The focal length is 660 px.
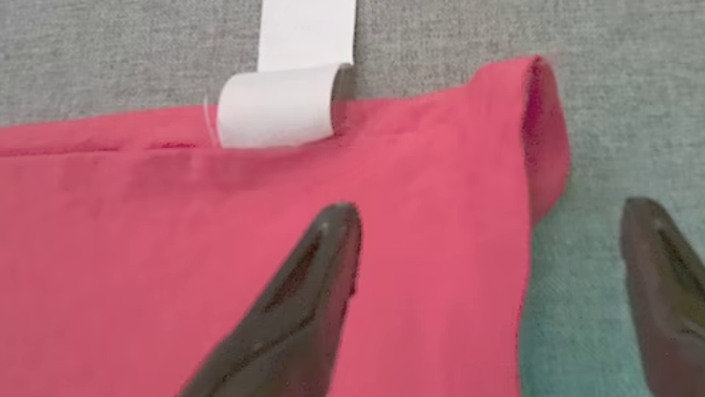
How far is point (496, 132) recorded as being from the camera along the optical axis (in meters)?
0.128

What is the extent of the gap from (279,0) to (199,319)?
0.082m

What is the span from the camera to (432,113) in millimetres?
149

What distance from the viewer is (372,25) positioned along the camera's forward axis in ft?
0.540

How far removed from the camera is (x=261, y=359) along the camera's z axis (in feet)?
0.263

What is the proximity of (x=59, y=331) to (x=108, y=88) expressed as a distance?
0.199ft

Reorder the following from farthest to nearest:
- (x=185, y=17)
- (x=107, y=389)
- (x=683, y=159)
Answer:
(x=185, y=17) > (x=107, y=389) > (x=683, y=159)

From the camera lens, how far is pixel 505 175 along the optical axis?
12.5cm

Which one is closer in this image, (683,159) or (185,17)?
(683,159)

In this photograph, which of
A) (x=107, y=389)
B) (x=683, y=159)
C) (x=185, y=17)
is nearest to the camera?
(x=683, y=159)

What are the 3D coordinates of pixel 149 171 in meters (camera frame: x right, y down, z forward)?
(-0.046, -0.007, 0.163)

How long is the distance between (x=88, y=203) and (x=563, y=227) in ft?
0.360

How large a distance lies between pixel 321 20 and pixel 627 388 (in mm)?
112

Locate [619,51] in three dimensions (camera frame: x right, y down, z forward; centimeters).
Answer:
(6.2, -3.4, 14.4)

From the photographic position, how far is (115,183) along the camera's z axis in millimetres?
165

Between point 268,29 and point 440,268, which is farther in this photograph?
point 268,29

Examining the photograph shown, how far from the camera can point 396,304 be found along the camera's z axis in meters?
0.138

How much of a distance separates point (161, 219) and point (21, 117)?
53mm

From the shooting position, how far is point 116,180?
0.541 feet

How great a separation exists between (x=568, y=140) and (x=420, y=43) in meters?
0.046

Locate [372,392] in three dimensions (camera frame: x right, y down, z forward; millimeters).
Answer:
(4, 39, 135)

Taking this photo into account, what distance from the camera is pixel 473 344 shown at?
127mm
